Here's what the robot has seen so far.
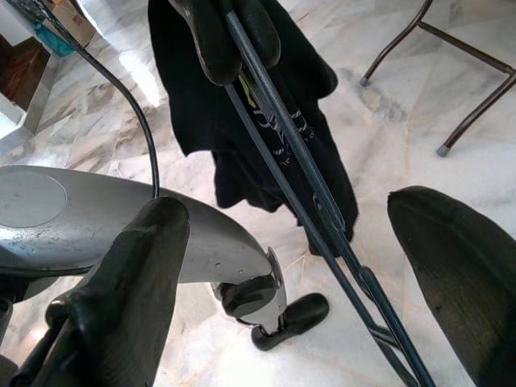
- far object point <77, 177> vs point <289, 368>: point <289, 368>
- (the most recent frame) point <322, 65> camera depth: 301 millimetres
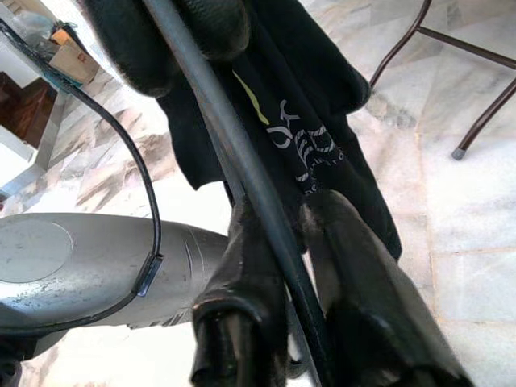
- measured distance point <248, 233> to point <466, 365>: 735 millimetres
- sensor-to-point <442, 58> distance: 1024 millimetres
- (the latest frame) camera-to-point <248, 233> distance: 72 millimetres
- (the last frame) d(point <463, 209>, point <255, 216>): 838 millimetres
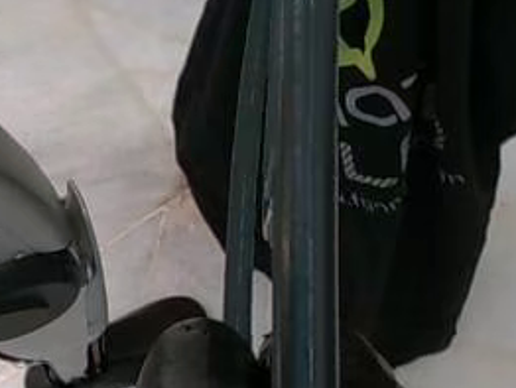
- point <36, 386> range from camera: 712 millimetres
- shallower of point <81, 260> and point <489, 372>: point <81, 260>
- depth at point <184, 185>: 822 millimetres
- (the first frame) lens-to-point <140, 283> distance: 66 millimetres
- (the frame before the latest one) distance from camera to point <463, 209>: 755 millimetres
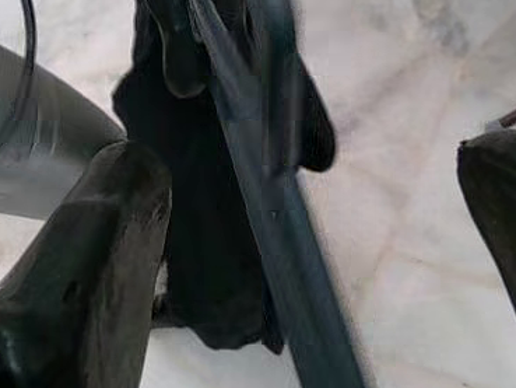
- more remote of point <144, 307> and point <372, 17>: point <372, 17>
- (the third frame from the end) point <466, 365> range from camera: 602 millimetres
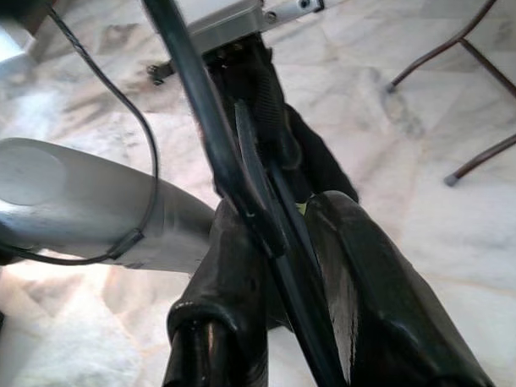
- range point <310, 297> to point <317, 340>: 10 millimetres
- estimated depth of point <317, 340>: 76 millimetres
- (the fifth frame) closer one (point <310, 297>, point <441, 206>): point <310, 297>
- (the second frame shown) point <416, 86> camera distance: 1014 millimetres
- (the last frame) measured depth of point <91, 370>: 814 millimetres
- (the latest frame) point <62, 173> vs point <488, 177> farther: point <488, 177>
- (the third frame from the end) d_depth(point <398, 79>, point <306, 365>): 349 millimetres
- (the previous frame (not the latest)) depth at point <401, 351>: 778 millimetres
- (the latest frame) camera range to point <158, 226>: 305 millimetres
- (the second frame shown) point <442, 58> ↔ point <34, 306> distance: 1212 millimetres
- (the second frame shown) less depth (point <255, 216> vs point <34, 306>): point <255, 216>
